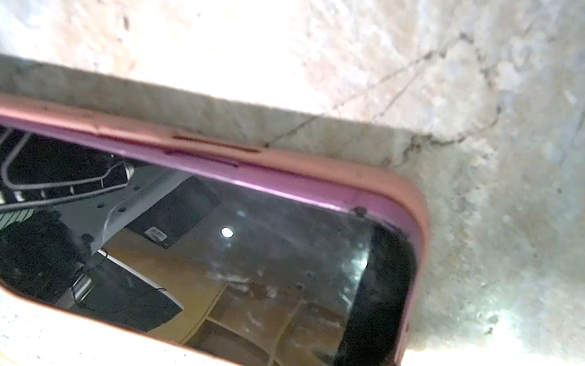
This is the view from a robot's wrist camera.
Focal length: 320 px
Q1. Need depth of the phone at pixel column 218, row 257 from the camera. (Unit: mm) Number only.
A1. 90

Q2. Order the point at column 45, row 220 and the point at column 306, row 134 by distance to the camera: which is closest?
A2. point at column 306, row 134

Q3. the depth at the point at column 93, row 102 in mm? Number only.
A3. 99

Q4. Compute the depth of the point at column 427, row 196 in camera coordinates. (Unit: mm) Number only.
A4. 72

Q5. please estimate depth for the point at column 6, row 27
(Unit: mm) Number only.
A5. 99

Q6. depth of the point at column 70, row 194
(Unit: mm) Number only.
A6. 95

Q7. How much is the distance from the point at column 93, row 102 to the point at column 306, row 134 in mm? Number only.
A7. 59

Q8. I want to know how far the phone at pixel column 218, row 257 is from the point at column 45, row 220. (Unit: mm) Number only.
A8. 46

